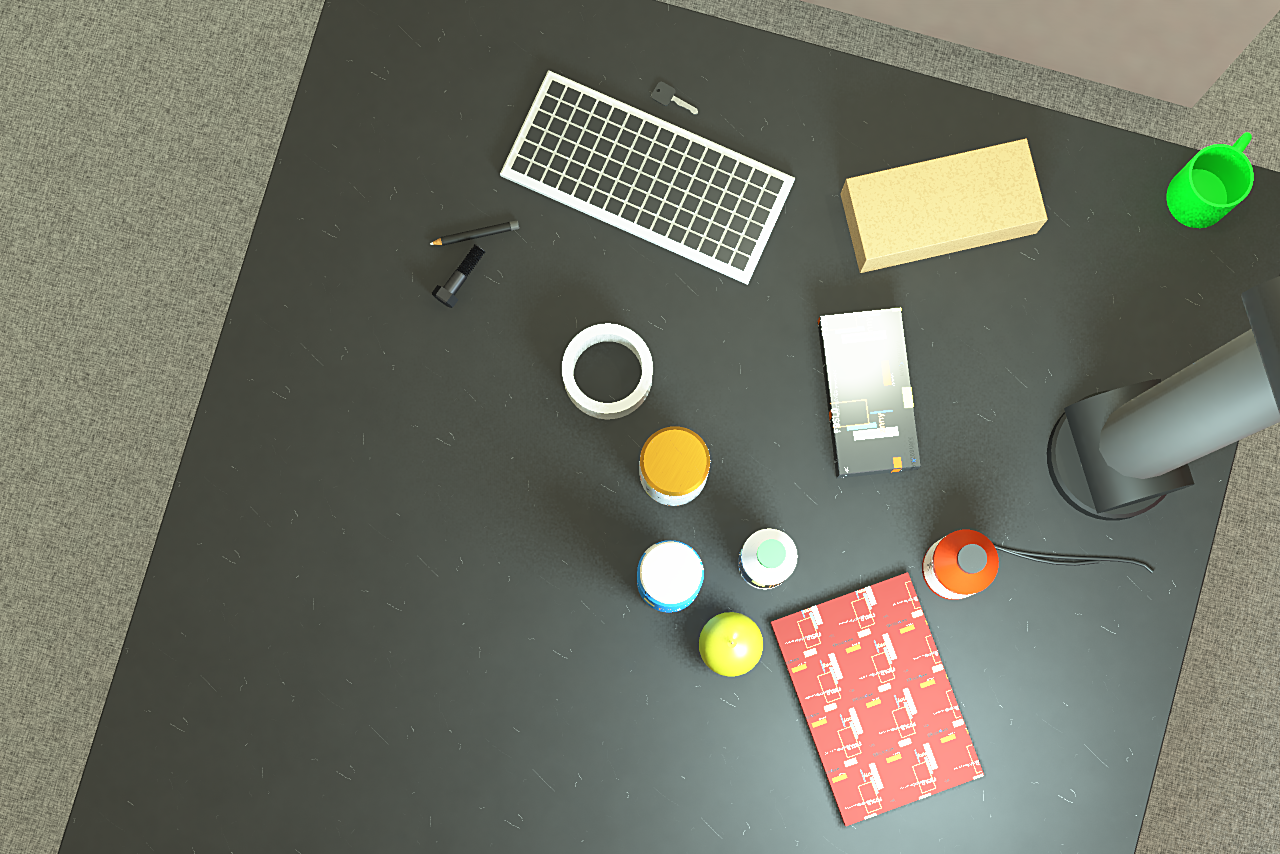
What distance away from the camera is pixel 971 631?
2.47 metres

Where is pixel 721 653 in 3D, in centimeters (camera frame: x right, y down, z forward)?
(8.6, 24.0, 240.6)

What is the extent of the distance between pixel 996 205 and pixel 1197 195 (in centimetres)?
21.2

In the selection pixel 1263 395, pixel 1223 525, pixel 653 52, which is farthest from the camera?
pixel 1223 525

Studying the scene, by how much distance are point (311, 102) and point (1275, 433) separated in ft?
5.34

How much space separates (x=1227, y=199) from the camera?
2.53m

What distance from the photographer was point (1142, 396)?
2.23 meters

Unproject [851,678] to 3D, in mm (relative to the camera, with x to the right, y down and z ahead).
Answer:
(228, 271, 2447)

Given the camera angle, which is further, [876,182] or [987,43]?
[987,43]

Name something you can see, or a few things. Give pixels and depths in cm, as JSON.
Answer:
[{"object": "box", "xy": [943, 205], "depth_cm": 245.9}, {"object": "can", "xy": [674, 465], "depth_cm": 238.3}]

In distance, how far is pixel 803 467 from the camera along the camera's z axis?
8.181 ft

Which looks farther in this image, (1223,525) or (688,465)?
(1223,525)

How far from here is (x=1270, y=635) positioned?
3379mm

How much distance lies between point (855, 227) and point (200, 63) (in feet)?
4.60

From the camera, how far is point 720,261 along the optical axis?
250.9cm

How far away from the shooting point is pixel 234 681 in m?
2.46

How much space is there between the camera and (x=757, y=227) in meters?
2.51

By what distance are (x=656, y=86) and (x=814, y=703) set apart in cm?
70.7
